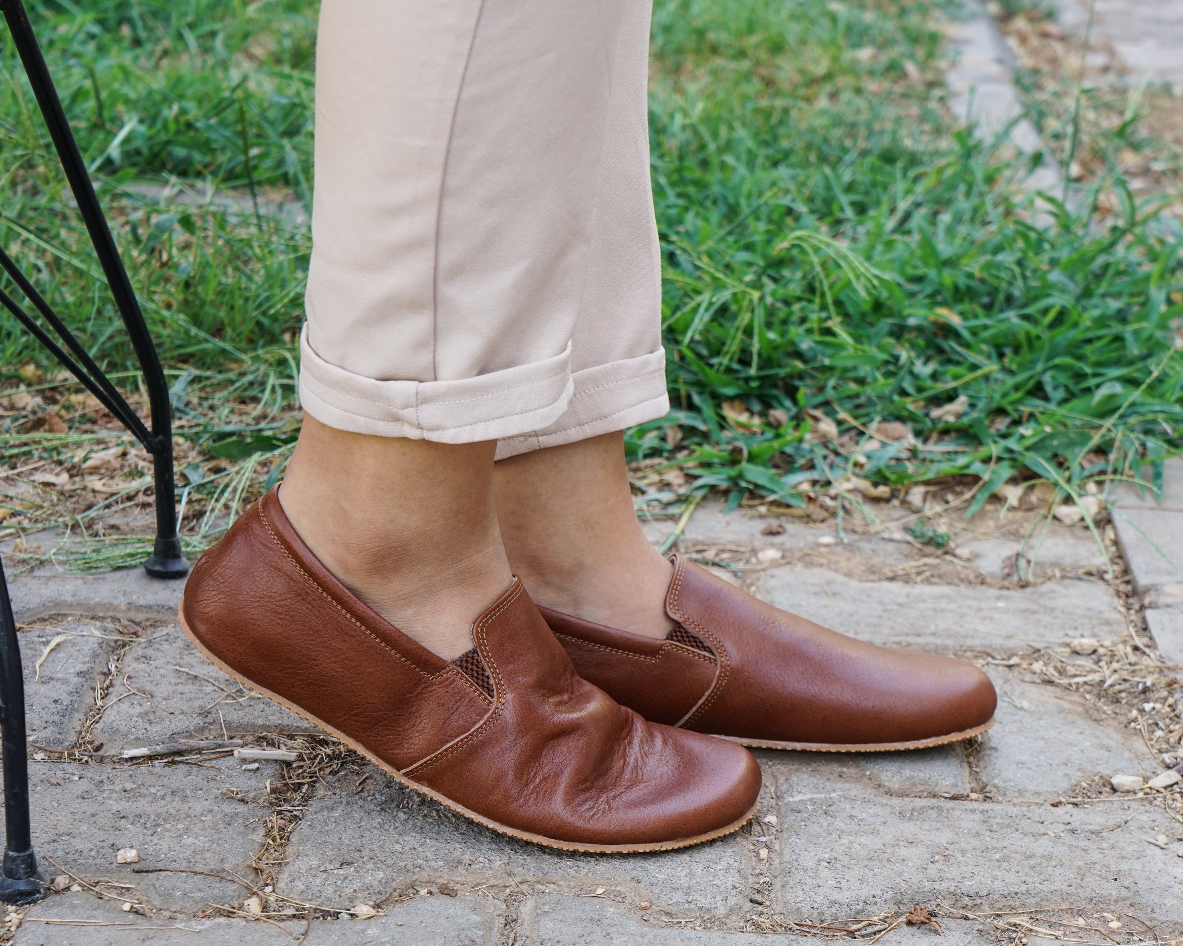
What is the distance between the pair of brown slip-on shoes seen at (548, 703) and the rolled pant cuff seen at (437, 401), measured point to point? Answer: approximately 167 mm
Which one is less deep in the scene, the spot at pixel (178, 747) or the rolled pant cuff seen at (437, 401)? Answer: the rolled pant cuff seen at (437, 401)
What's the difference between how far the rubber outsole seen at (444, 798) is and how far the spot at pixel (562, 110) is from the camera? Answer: approximately 106 mm
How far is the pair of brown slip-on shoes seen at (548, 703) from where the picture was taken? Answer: approximately 786 mm
